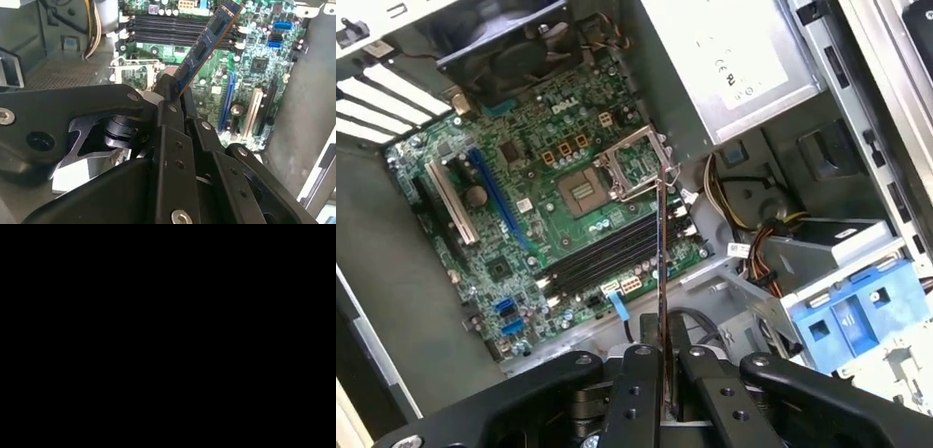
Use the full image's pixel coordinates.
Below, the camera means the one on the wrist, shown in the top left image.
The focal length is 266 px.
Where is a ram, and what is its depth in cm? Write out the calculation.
Location: (208, 39)
Endpoints: (176, 91), (235, 1)
Apparent size = √((235 − 176)² + (91 − 1)²) = 108 px
Real size ≈ 5.5 cm
Depth = focal length × real size / apparent size = 266 × 5.5 / 108 = 13.5 cm
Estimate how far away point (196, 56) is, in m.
0.144
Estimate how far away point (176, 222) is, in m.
0.061
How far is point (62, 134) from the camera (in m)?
0.074
